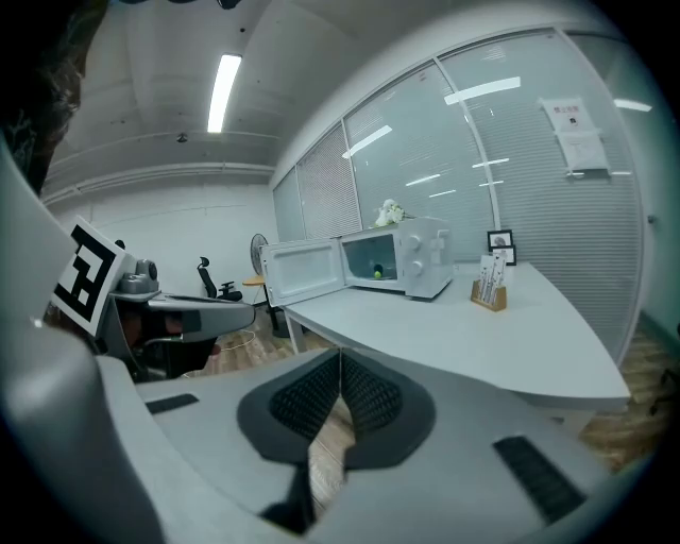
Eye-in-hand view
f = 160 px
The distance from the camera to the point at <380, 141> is 1.14 m.
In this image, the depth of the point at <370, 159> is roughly 1.27 m.
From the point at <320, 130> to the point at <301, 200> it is 0.99 m.
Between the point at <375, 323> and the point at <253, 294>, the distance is 3.02 m.
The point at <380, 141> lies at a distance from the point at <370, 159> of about 0.18 m.
